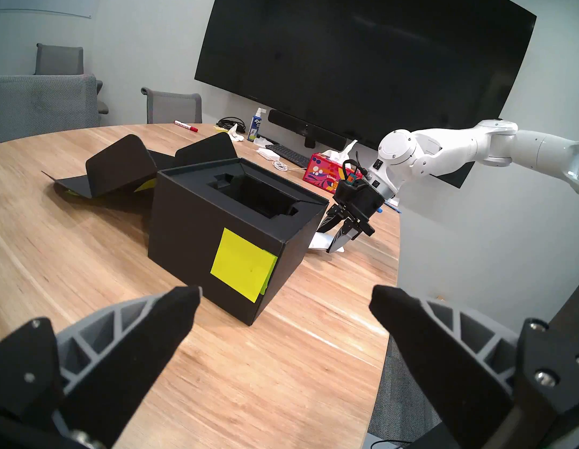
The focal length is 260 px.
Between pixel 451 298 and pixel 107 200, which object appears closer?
pixel 107 200

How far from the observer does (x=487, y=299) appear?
1.492 metres

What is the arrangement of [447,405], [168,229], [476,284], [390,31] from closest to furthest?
[447,405], [168,229], [390,31], [476,284]

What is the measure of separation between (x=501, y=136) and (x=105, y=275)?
33.10 inches

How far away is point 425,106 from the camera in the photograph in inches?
46.48

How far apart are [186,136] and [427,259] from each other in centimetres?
149.0

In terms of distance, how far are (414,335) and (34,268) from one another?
0.461 m

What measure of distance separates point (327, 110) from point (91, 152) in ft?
3.628

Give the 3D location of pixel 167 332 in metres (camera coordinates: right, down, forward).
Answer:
(-0.042, 0.037, 0.086)

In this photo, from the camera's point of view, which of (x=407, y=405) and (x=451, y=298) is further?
(x=451, y=298)

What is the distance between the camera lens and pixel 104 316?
72 mm

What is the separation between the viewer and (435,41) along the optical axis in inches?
41.98

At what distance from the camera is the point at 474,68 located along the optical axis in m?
1.038

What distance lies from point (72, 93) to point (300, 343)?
1073 mm

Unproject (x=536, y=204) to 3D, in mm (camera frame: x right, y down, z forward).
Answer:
(1350, -108, 1219)

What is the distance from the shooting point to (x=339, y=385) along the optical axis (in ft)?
1.114

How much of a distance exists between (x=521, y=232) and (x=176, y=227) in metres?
1.743

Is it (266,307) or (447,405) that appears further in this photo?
(266,307)

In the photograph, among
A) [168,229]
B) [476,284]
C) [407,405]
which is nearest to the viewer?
[168,229]

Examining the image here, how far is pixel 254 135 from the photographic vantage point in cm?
144.1

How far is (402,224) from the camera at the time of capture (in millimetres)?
1522

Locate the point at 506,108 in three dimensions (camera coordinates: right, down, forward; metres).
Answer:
(1.089, -0.576, 1.113)

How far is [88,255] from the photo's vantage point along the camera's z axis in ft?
1.216
